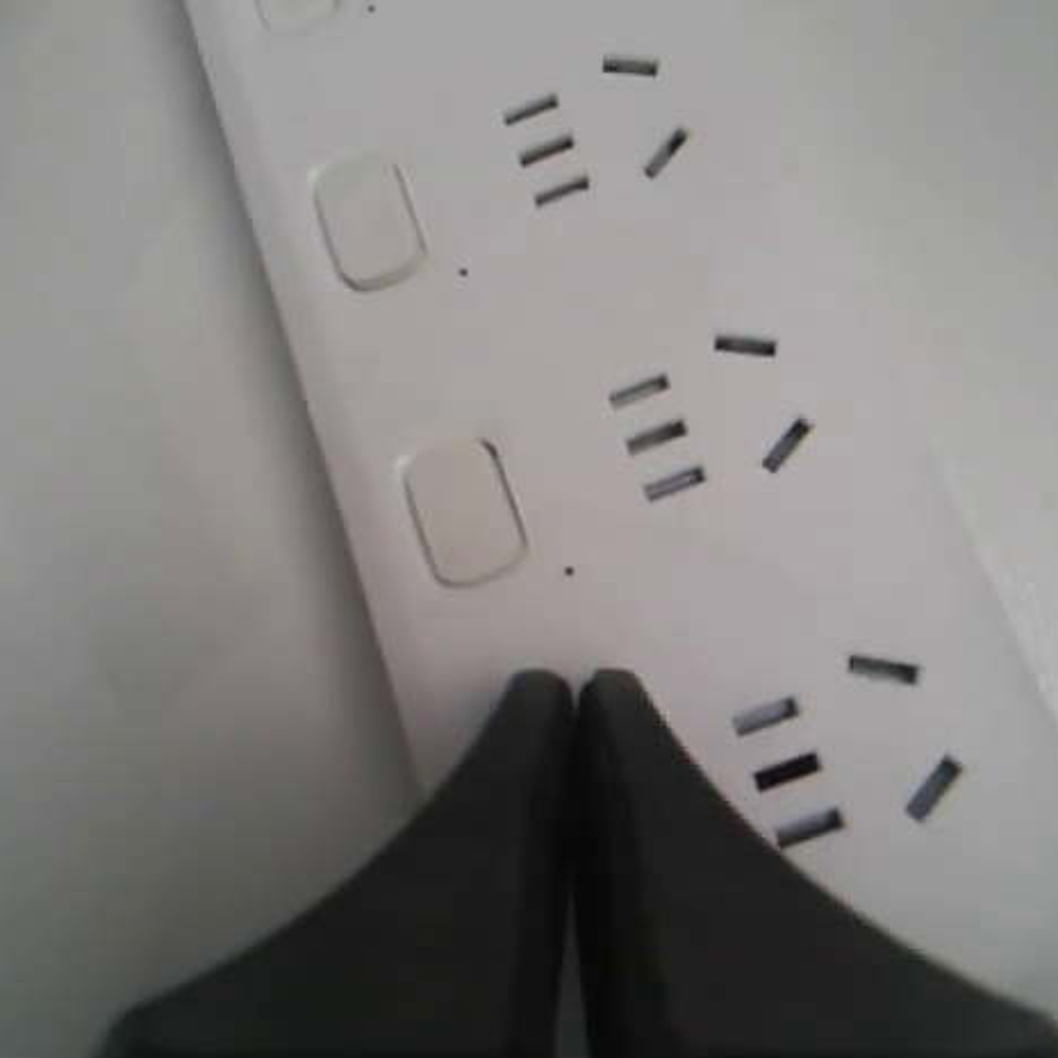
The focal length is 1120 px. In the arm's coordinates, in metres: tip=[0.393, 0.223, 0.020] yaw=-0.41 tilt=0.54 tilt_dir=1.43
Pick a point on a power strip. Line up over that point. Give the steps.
Power strip: pixel (615, 442)
Going straight down, the gripper lands at: (607, 784)
Error right in the image ≈ 0.003 m
Error up in the image ≈ 0.044 m
Image right, in the arm's axes = (cos(yaw), sin(yaw)) = (cos(-0.41), sin(-0.41)) = (0.917, -0.399)
Image up, in the arm's axes = (-sin(yaw), cos(yaw)) = (0.399, 0.917)
Move = error right × image right + error up × image up = 0.003 × (0.917, -0.399) + 0.044 × (0.399, 0.917) = (0.020, 0.039) m
Goal = tip + move = (0.393, 0.223) + (0.020, 0.039) = (0.413, 0.262) m
Length of the move = √(0.020² + 0.039²) = 0.044 m
Lined up before the move (within 0.02 m)? 0.044 ≥ 0.02, so no
